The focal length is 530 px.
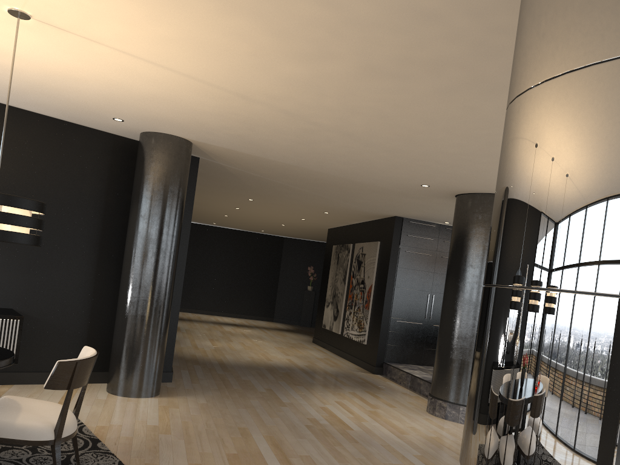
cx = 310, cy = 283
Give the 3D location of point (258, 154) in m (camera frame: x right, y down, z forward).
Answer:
(-0.57, -1.42, 5.86)

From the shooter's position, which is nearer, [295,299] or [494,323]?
[494,323]

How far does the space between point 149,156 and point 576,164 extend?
4.81 metres

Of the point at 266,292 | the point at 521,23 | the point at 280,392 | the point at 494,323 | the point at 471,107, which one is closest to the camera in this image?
the point at 494,323

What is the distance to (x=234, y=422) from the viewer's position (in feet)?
16.7

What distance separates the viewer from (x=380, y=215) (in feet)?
30.6

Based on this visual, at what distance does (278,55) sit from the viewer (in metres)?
3.19

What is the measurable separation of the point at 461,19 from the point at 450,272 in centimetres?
434

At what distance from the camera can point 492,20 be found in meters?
2.48

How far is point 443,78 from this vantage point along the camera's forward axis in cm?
320

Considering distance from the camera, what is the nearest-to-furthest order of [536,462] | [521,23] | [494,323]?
[536,462] < [494,323] < [521,23]

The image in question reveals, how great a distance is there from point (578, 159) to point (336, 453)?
3658 mm

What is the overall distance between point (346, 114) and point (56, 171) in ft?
10.5

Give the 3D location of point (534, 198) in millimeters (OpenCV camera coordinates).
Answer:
(633, -239, 1503)

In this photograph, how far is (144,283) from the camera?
18.0 ft

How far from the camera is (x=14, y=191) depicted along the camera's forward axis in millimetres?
5265

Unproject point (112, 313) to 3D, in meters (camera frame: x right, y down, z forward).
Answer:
(-2.20, 0.33, 5.96)

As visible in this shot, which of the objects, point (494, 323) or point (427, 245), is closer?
point (494, 323)

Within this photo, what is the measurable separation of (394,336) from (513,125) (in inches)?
303

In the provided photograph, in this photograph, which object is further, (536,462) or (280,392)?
(280,392)

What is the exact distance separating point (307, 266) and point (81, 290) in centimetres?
1155

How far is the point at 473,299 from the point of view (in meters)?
6.31

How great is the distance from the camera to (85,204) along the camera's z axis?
5680 mm
